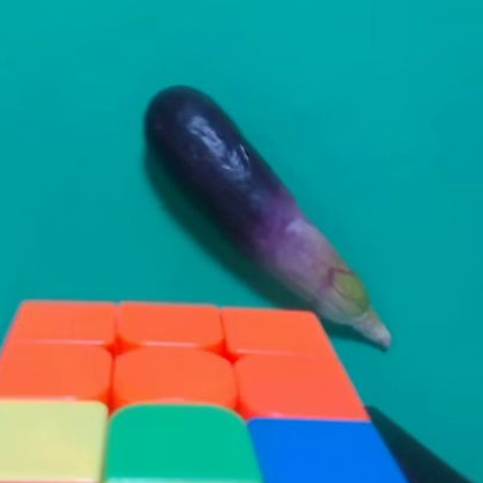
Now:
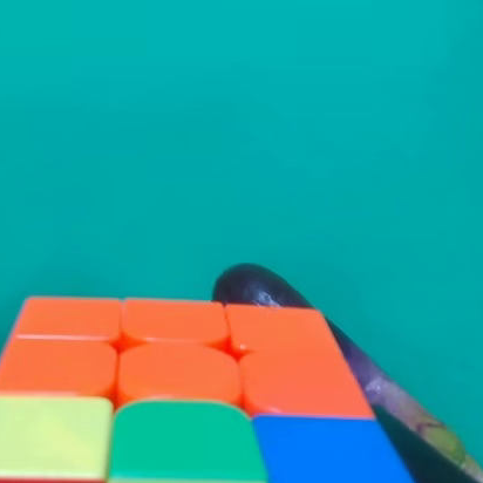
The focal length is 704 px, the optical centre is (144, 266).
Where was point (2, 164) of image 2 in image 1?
out of view
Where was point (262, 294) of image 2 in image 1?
[198, 120]
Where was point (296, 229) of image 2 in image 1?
[244, 58]
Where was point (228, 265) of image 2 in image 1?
[166, 87]
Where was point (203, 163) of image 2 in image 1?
out of view
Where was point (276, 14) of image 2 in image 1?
out of view
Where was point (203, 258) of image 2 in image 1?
[141, 75]
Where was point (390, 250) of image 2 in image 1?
[337, 95]
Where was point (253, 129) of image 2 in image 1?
out of view
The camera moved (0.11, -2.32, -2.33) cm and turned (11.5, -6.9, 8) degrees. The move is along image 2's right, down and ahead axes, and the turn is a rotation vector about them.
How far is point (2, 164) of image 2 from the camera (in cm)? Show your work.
Match in image 1: out of view, so can't triangulate
Estimated depth ~ 49.9 cm
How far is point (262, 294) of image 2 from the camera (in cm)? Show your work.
Match in image 1: (198, 120)
Lens distortion: small
Without the rotation = (198, 120) rotated by (-11.5, 6.9, -8) degrees = (271, 250)
Disparity in y = 250 - 294 = -44 px
Pixels from centre = 250 - 266 = -16 px
Depth = (focal length * move down - pixels from centre * move ahead) / disparity = (704 * (-2.32) - (-16) * (-2.33)) / (-44) = (-1633.28 - 37.28) / (-44) = -1670.56 / (-44) = 38.0 cm
